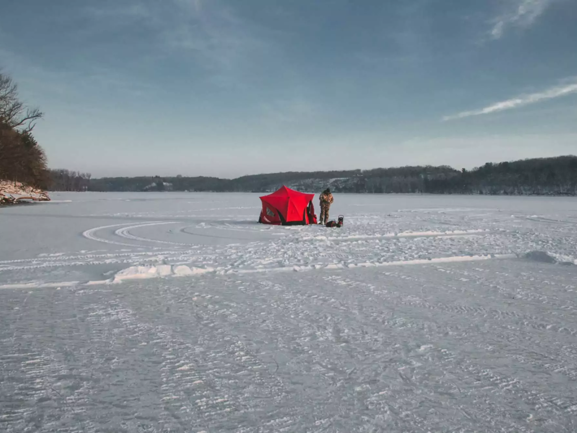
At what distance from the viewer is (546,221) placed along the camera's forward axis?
664 inches

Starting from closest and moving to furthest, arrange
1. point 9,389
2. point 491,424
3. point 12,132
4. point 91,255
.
point 491,424
point 9,389
point 91,255
point 12,132

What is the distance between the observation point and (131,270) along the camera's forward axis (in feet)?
21.7

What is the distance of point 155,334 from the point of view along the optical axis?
152 inches

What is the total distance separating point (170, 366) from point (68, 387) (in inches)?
26.8

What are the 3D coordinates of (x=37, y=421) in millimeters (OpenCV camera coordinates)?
(-1461, 1198, 2405)

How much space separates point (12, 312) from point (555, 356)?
5.40 metres

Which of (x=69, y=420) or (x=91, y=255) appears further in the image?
(x=91, y=255)

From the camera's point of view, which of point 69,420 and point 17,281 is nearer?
point 69,420

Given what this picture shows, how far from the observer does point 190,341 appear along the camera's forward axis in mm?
3669

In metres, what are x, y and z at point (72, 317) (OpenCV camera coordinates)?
(-2.28, 1.07, 4.35)

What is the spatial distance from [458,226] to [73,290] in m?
12.9

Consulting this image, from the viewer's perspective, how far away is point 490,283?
5935 mm

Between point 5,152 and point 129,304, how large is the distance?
123 feet

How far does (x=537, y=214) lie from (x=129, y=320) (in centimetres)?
2235

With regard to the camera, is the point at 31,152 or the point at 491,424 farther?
the point at 31,152

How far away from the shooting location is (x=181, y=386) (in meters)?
2.81

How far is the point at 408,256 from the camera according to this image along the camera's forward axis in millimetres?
8286

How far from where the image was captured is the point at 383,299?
16.7 ft

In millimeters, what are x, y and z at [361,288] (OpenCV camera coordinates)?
(1020, 1006, 5679)

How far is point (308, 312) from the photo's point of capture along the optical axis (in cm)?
455

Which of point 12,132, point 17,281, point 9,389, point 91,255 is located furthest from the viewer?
point 12,132

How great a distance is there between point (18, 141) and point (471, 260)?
41.3m
